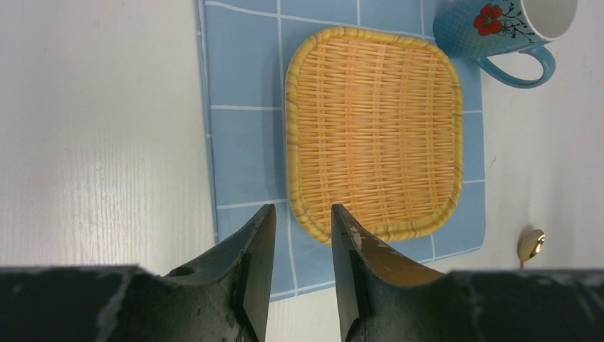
If I crop the image to keep only what lies right of the gripper, will the mug still be in the crop?
yes
To tow the mug closer to the centre of the photo, which side of it should the rope be tied to, left or right?
left
